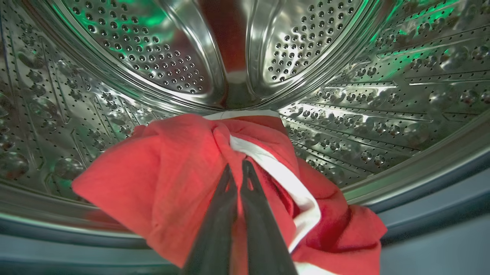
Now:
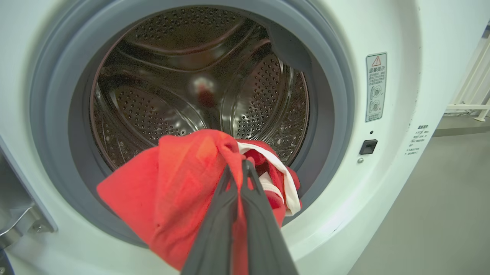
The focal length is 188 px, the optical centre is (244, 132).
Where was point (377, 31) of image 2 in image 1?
out of view
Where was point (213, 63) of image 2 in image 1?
out of view
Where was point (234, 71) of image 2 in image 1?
out of view
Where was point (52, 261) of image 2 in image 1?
out of view
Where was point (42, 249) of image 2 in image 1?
out of view
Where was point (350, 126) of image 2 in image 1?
out of view
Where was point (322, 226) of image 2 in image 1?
out of view
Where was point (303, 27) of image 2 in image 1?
out of view
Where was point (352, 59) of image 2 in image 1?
out of view
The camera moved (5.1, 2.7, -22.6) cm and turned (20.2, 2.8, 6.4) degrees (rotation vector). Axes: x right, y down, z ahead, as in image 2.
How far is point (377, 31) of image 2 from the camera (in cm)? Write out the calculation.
Match in image 1: out of view, so can't triangulate
Depth by eye ≈ 17.0 cm
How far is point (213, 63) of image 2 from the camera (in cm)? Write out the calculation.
Match in image 1: out of view, so can't triangulate
Depth by eye ≈ 42.3 cm
